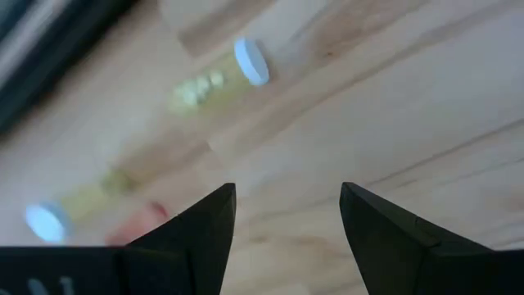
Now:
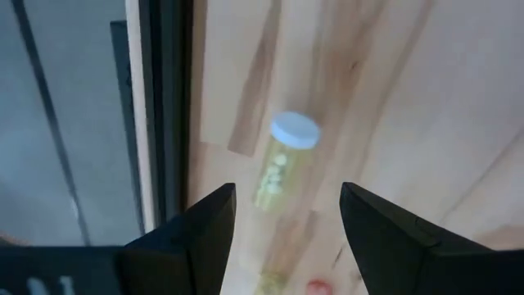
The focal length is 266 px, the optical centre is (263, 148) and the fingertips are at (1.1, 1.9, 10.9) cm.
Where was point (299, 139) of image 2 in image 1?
[254, 71]
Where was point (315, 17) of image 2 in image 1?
out of view
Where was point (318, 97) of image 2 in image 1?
[287, 55]
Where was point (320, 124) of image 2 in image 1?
[271, 75]
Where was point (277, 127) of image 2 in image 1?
[244, 49]
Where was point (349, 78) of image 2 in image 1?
[319, 58]
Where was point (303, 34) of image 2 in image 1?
out of view
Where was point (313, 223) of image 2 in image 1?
[200, 152]
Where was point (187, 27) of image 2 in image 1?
out of view
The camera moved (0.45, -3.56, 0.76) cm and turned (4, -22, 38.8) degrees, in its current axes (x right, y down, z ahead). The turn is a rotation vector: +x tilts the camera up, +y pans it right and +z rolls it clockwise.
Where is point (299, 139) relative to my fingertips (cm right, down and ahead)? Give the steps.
Same point in image 1: (254, 71)
Lens distortion: small
Corrected for the turn = (254, 71) rotated by (-4, 22, -38.8) degrees = (309, 77)
Disparity in y = 77 − 139 = -62 px
Pixels from centre = 77 − 148 = -71 px
Depth = (focal length × move down − pixels from centre × move ahead) ÷ disparity = (266 × (-3.56) − (-71) × 0.76) ÷ (-62) = (-946.96 − (-53.96)) ÷ (-62) = -893 ÷ (-62) = 14.4 cm
Right of the camera = (x − centre x) × depth ÷ focal length = (299 − 263) × 14.4 ÷ 266 = 1.9 cm
Down from the camera = (y − centre y) × depth ÷ focal length = (139 − 148) × 14.4 ÷ 266 = -0.5 cm
Offset = (right, down, depth) − fingertips = (1.9, -0.5, 14.4) − (1.1, 1.9, 10.9) = (0.8, -2.4, 3.5) cm
Would closing now pinch that exact spot? no
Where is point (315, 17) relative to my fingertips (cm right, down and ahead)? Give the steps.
Same point in image 1: out of view, so can't triangulate
Estimated depth ≈ 12.9 cm
Right of the camera = (x − centre x) × depth ÷ focal length = (315 − 263) × 12.9 ÷ 266 = 2.5 cm
Down from the camera = (y − centre y) × depth ÷ focal length = (17 − 148) × 12.9 ÷ 266 = -6.4 cm
Offset = (right, down, depth) − fingertips = (2.5, -6.4, 12.9) − (1.1, 1.9, 10.9) = (1.4, -8.3, 2.0) cm
Would closing now pinch that exact spot? no
